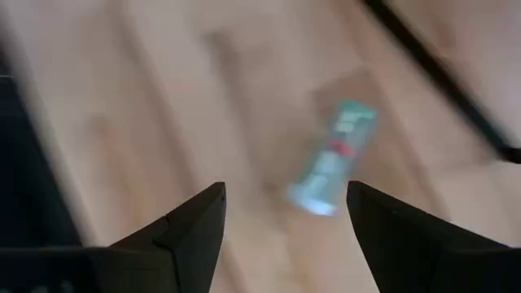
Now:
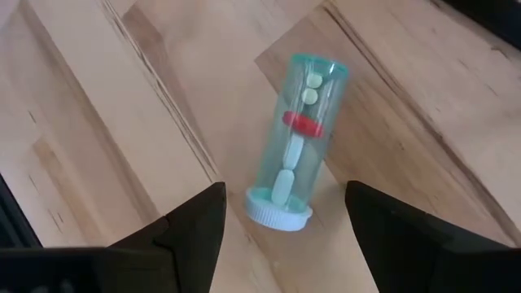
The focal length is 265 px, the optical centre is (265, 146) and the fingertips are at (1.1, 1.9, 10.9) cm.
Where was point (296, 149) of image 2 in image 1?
[332, 159]
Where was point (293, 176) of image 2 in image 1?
[326, 180]
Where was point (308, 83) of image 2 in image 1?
[345, 119]
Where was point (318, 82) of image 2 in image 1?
[354, 119]
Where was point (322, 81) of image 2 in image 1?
[357, 120]
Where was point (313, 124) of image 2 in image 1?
[347, 147]
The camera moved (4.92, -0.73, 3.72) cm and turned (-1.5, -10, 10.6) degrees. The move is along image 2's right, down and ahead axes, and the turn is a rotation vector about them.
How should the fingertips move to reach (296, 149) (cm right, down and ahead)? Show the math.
Same point in image 1: (332, 159)
Lens distortion: small
Without the rotation = (332, 159) rotated by (1.5, 10, -10.6) degrees = (384, 135)
Shift in x = 384 - 296 = 88 px
Pixels from centre = 384 - 265 = 119 px
Depth = (focal length * move right - pixels from centre * move ahead) / shift = (265 * 4.92 - 119 * 3.72) / 88 = (1303.8 - 442.68) / 88 = 861.12 / 88 = 9.8 cm
Right of the camera = (x - centre x) * depth / focal length = (296 - 265) * 9.8 / 265 = 1.1 cm
Down from the camera = (y - centre y) * depth / focal length = (149 - 146) * 9.8 / 265 = 0.1 cm
From the fingertips = (right, down, depth) - fingertips = (1.1, 0.1, 9.8) - (1.1, 1.9, 10.9) = (0.0, -1.8, -1.1) cm
Would closing now pinch that exact spot? no
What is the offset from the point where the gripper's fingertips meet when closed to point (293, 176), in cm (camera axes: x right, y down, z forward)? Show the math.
Same point in image 1: (326, 180)
Lens distortion: small
Without the rotation = (326, 180) rotated by (1.5, 10, -10.6) degrees = (382, 158)
Shift in x = 382 - 293 = 89 px
Pixels from centre = 382 - 265 = 117 px
Depth = (focal length * move right - pixels from centre * move ahead) / shift = (265 * 4.92 - 117 * 3.72) / 89 = (1303.8 - 435.24) / 89 = 868.56 / 89 = 9.8 cm
Right of the camera = (x - centre x) * depth / focal length = (293 - 265) * 9.8 / 265 = 1.0 cm
Down from the camera = (y - centre y) * depth / focal length = (176 - 146) * 9.8 / 265 = 1.1 cm
From the fingertips = (right, down, depth) - fingertips = (1.0, 1.1, 9.8) - (1.1, 1.9, 10.9) = (-0.1, -0.8, -1.1) cm
Would closing now pinch that exact spot? maybe
